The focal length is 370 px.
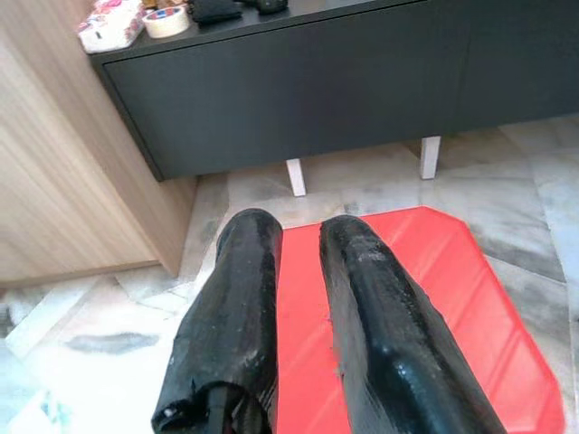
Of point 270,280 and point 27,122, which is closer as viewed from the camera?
point 270,280

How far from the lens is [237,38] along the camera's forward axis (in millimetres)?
772

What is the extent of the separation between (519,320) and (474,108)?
2.228 feet

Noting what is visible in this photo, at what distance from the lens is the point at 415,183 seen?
114.0 cm

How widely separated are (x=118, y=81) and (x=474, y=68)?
79.4 cm

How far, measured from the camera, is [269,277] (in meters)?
0.068

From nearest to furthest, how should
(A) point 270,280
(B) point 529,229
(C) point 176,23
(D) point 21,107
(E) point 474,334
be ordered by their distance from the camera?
(A) point 270,280, (E) point 474,334, (D) point 21,107, (C) point 176,23, (B) point 529,229

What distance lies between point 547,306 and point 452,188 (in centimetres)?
41.2

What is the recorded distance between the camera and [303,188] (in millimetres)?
1168

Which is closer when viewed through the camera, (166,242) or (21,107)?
(21,107)

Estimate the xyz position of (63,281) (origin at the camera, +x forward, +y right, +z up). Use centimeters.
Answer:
(111.0, -67.7, -21.6)

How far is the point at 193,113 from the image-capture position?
2.853 feet

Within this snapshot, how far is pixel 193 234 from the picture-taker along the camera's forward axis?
1157 millimetres

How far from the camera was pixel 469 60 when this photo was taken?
806 mm

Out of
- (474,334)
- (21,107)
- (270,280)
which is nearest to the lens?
(270,280)

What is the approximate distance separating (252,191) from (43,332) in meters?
0.721

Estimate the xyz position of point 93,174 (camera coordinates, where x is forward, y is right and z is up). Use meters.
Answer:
(0.768, -0.405, 0.076)

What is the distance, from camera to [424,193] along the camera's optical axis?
1.101m

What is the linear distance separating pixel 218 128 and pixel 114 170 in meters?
0.257

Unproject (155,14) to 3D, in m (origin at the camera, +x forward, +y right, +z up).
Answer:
(0.791, -0.285, 0.422)

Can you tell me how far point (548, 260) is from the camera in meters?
0.875

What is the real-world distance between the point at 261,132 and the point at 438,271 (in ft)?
2.020

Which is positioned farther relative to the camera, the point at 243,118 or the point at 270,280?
the point at 243,118
